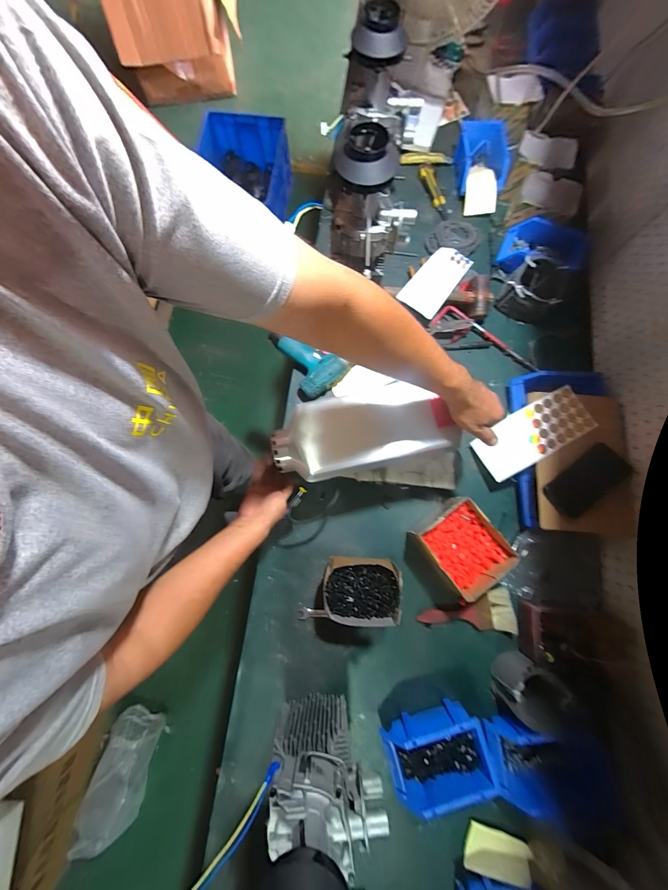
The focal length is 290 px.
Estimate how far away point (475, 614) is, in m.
0.604
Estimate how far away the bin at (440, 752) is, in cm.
54.8
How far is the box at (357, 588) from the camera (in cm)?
59.9
